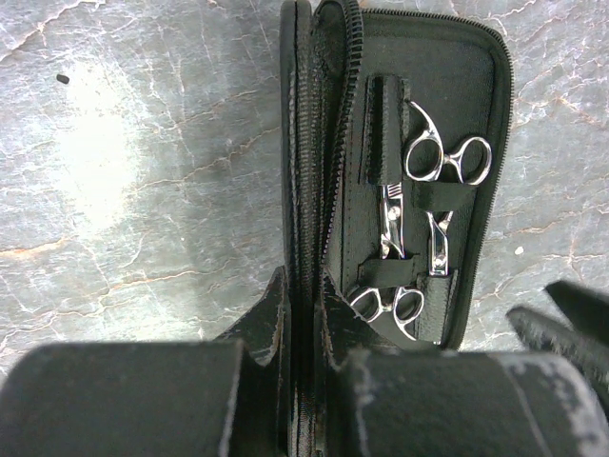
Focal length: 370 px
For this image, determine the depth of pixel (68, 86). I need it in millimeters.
151 mm, roughly.
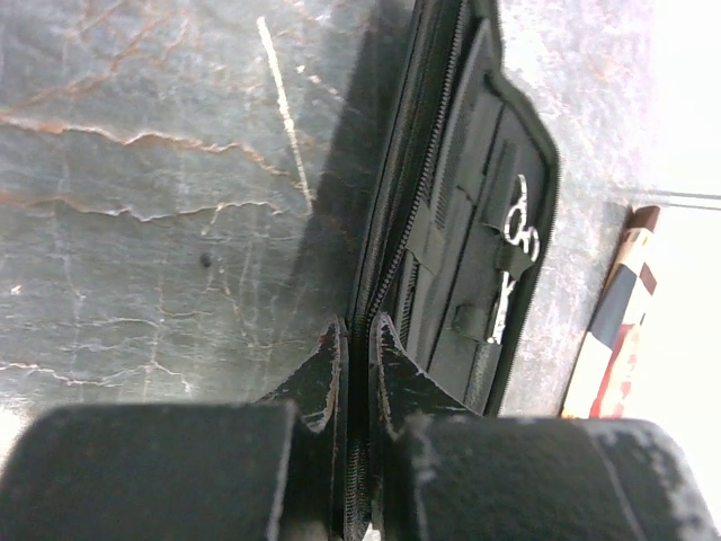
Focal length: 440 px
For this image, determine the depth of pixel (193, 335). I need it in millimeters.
148 mm, roughly.
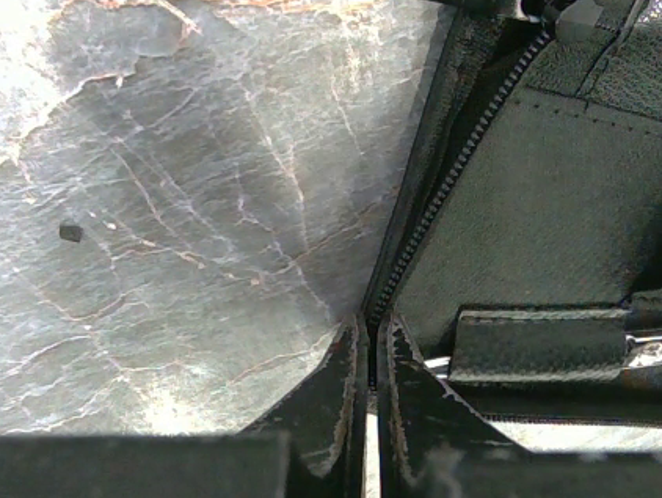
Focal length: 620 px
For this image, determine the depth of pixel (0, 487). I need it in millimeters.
35 mm, roughly.
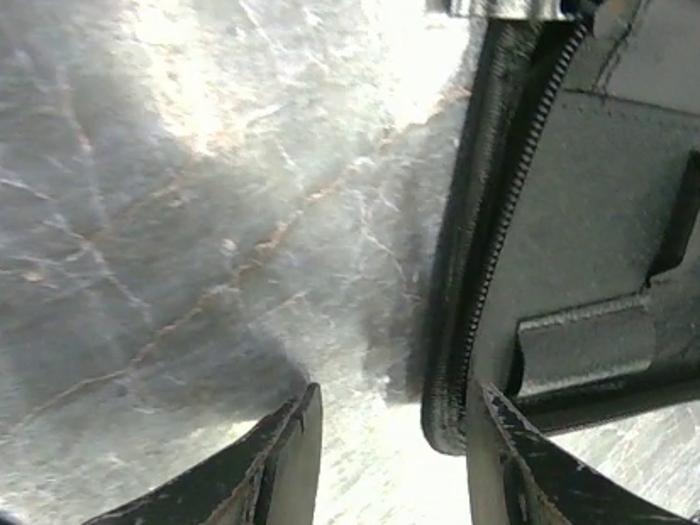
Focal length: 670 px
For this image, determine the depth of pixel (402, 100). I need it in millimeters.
133 mm, roughly.
